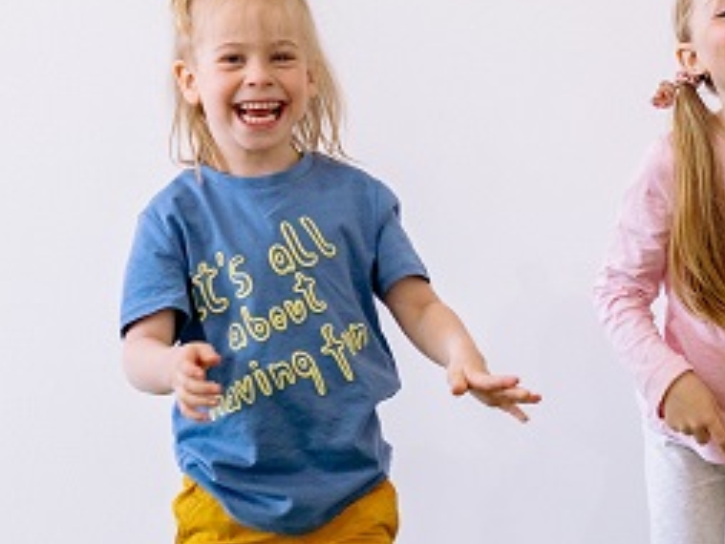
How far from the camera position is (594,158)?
295cm

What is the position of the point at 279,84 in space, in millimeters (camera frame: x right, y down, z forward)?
(-100, -226, 2559)

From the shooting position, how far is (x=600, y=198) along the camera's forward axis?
2.95 metres

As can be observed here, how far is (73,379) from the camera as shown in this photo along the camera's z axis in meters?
2.96

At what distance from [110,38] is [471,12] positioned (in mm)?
503

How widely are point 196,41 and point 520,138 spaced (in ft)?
1.80

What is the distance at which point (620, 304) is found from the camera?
2717 mm

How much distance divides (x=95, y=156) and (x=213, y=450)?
59 centimetres

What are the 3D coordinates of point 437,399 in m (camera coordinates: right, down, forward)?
(0.10, 0.18, 2.95)

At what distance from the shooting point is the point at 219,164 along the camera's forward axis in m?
2.64

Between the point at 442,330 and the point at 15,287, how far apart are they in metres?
0.74

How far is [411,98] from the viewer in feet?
9.67

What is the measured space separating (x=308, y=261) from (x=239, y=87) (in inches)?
8.9

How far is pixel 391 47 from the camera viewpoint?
116 inches

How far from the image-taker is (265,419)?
8.28 ft

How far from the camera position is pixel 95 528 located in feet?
9.76

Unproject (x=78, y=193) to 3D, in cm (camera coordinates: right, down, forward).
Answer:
(-39, -11, 296)

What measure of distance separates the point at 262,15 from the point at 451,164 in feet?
1.57
